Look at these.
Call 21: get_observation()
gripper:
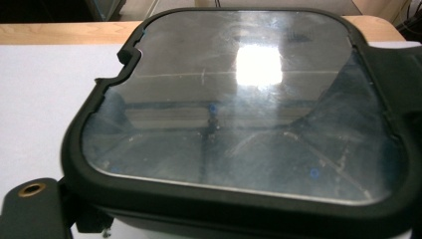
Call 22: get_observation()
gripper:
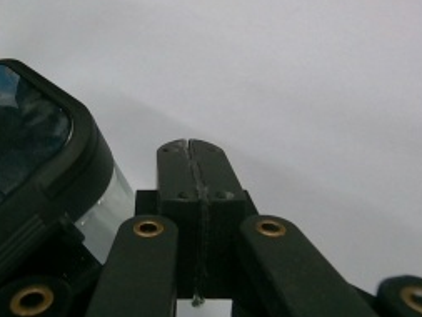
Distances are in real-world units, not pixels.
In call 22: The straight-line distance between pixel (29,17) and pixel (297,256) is 34.3cm.
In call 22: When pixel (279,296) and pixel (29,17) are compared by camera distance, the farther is pixel (29,17).
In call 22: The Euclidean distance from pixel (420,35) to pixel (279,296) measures 21.9cm.
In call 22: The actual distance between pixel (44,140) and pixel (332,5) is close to 22.5cm.
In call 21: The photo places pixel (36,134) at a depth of 16.3cm.
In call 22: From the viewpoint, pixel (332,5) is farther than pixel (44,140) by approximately 15.9cm.
